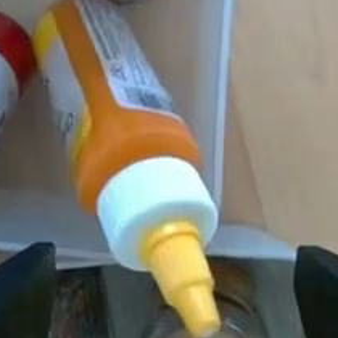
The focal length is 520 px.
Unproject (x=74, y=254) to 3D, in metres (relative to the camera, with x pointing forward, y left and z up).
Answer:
(0.145, 0.027, -0.024)

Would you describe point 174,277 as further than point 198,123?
No

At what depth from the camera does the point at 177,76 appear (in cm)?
20.0

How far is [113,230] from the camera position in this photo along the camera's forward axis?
120 millimetres

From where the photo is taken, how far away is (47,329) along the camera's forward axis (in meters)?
0.097

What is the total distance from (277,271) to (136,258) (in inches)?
3.80

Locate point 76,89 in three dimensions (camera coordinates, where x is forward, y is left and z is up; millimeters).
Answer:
(142, 26, 22)

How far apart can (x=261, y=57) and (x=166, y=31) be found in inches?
1.45

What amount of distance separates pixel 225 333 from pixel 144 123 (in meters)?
0.063

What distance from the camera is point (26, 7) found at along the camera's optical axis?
200 millimetres

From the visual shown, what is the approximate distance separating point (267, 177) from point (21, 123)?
0.098 meters

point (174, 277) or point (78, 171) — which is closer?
point (174, 277)

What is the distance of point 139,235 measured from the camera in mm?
118

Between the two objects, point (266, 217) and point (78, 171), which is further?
point (266, 217)

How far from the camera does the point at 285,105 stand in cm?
20.0

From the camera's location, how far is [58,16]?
166 mm

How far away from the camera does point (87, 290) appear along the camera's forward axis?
183 mm
